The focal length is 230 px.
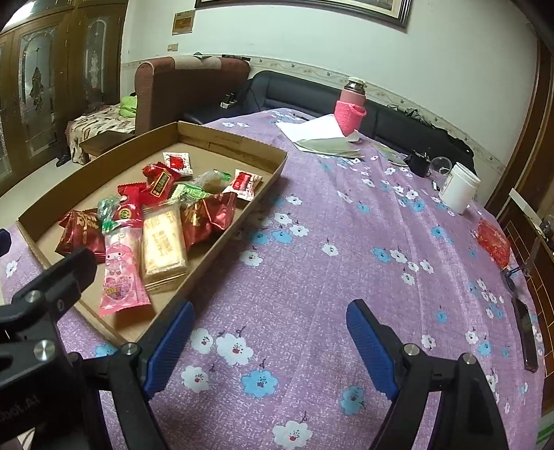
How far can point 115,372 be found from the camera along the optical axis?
0.049 m

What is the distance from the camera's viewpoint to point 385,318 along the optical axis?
18.3 centimetres

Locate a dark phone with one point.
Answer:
(526,332)

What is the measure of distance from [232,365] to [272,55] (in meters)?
2.046

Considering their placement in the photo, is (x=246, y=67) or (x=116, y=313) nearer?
(x=116, y=313)

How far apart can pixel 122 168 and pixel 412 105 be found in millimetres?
1813

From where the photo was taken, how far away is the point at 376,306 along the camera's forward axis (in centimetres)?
19.2

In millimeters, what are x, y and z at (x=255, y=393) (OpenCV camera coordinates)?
(-13, 108, 116)

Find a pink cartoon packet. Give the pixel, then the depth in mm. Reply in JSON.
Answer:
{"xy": [120, 270], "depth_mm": 135}

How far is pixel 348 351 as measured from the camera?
15.2 cm

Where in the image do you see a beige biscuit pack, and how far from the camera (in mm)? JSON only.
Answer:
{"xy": [162, 246], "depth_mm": 171}

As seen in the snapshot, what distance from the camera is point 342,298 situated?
0.192 meters

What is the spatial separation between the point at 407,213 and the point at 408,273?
14.6cm

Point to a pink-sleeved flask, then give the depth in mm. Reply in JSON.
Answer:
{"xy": [351, 111], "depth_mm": 524}

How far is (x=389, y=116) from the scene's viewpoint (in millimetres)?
1279

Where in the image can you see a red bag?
(494, 242)

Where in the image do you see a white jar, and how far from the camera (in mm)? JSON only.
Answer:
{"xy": [459, 191], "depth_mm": 405}

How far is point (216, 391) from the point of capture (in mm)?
111

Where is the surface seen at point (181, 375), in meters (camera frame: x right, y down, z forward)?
(-0.061, 0.096, 0.113)

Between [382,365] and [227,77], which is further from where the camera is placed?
[227,77]

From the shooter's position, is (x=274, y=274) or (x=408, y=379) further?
(x=274, y=274)

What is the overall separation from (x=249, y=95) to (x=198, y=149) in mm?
1456

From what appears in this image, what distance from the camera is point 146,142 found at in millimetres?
286
